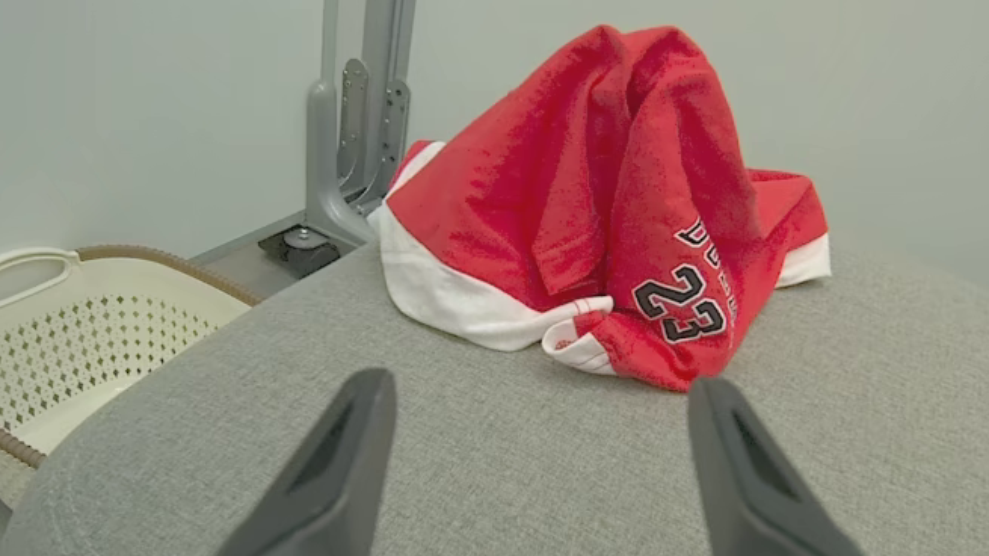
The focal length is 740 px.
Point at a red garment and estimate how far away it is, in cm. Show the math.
Position in the image: (609, 203)
Edges: (469, 340), (734, 120)
Size in the image = √((734 - 469)² + (340 - 120)²) = 344 px
True size ≈ 14.5 cm
Depth = focal length × true size / size in the image = 740 × 14.5 / 344 = 31.2 cm
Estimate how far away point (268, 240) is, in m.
0.887
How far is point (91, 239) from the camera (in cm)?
65.4
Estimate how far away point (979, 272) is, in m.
0.751
